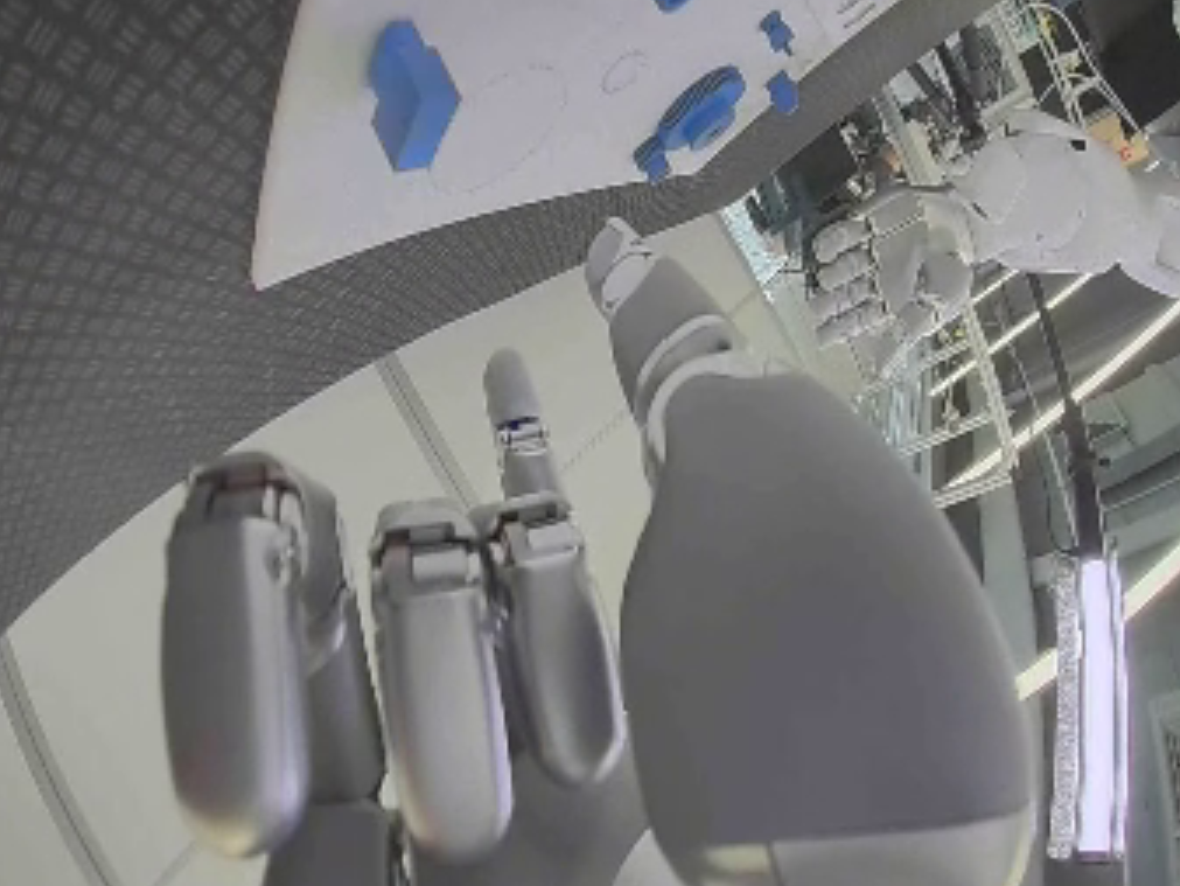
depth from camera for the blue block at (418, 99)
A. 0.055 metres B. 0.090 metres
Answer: B. 0.090 metres
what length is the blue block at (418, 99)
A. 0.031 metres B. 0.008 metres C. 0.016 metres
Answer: A. 0.031 metres
